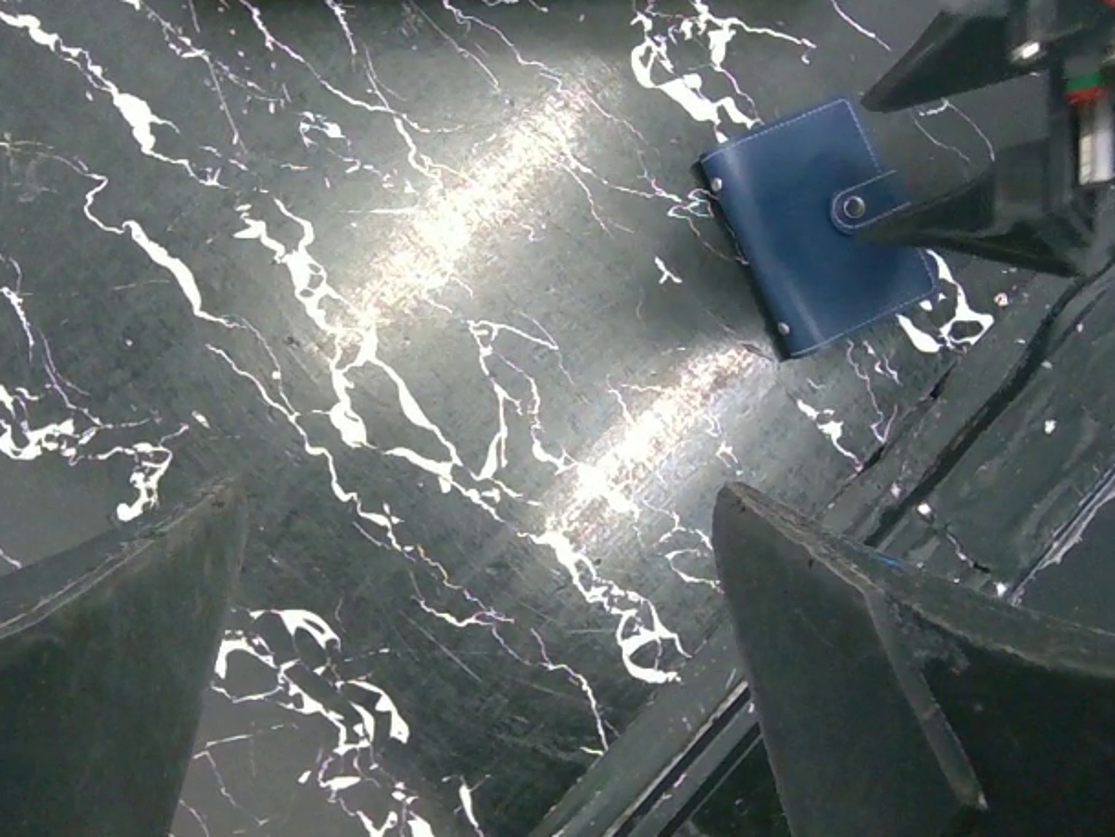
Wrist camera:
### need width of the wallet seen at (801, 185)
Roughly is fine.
8 centimeters

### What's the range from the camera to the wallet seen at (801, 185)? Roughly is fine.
36 centimeters

